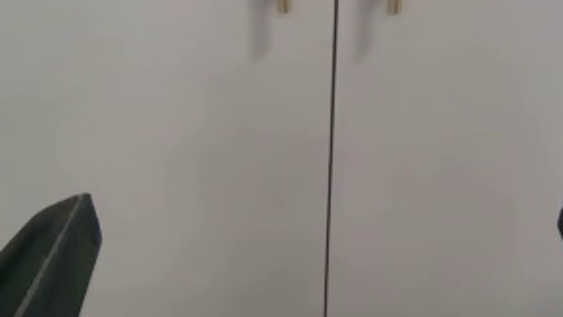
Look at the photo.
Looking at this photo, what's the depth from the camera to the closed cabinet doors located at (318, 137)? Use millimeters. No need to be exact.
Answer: 534 mm.
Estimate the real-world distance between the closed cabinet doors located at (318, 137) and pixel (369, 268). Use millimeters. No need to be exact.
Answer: 168 mm.
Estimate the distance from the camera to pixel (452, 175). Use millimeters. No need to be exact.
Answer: 557 mm.
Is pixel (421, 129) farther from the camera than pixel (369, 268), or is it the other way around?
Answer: Pixel (369, 268).
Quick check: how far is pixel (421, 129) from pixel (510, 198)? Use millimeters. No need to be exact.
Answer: 118 mm.
